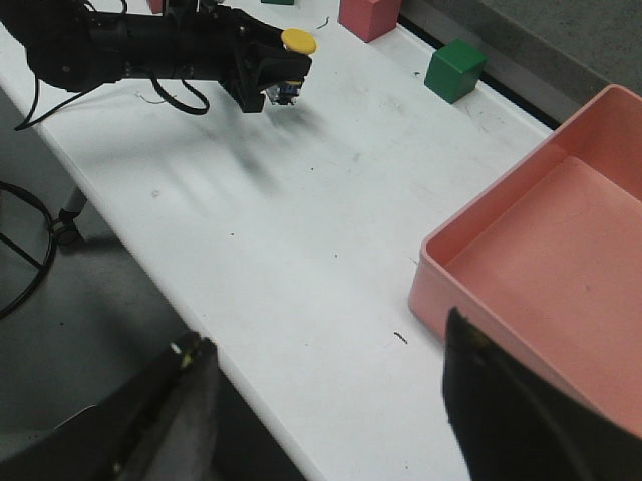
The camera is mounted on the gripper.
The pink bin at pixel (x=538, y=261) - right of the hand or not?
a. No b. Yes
b.
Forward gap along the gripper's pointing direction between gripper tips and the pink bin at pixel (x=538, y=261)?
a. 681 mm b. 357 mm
b.
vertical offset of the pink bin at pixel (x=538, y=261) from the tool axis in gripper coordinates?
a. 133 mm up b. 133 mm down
b.
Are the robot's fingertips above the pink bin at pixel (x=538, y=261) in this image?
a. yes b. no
b.
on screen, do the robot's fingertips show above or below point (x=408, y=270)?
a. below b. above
a.
